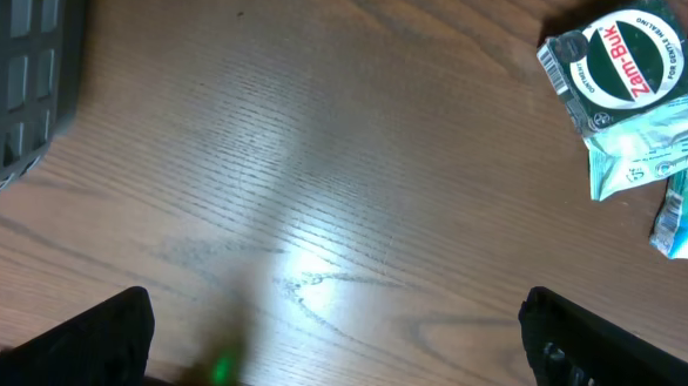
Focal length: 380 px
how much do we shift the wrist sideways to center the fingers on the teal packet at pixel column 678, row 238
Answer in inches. 9.5 inches right.
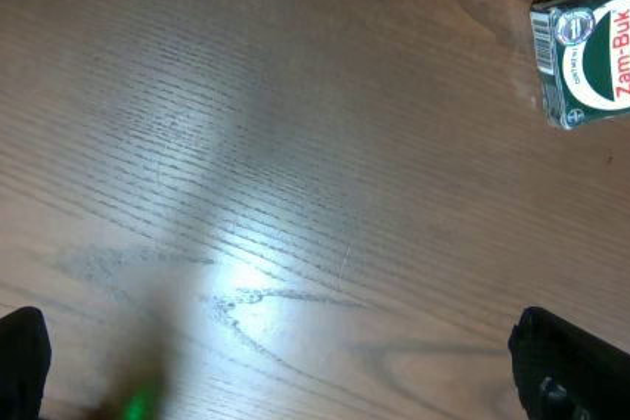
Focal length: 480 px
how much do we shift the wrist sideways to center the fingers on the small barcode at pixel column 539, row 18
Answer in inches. 5.2 inches right.
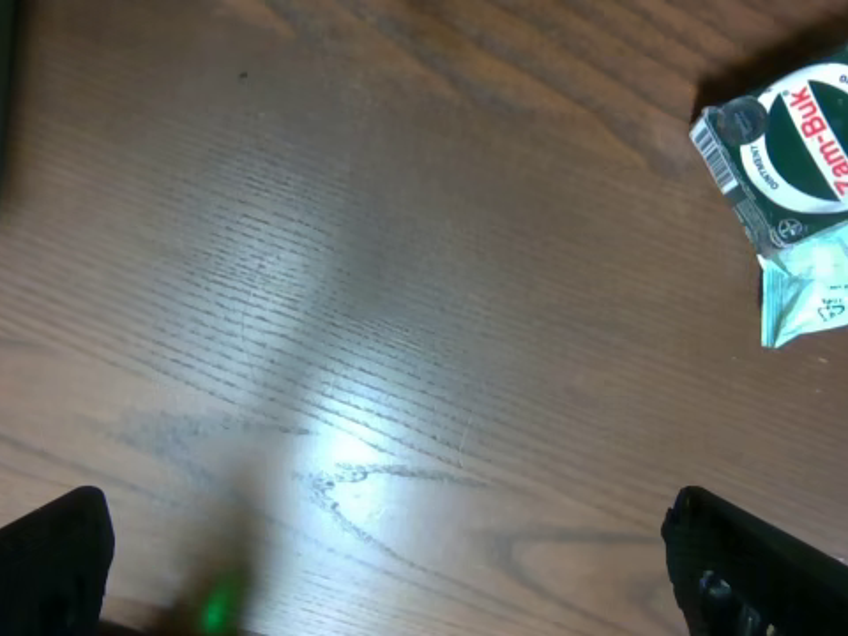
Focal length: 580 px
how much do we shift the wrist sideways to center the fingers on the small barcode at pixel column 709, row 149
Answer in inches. 5.2 inches right.
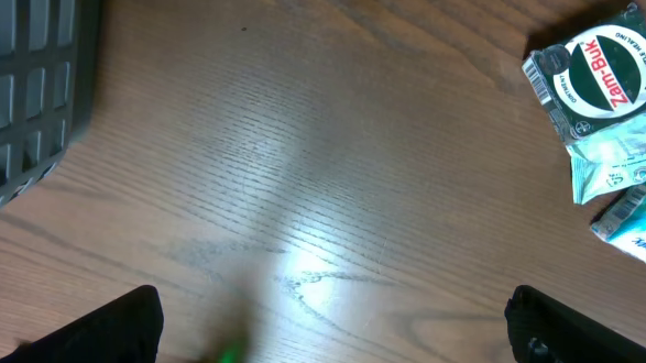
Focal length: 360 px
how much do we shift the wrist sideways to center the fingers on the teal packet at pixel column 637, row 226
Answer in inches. 8.9 inches right.
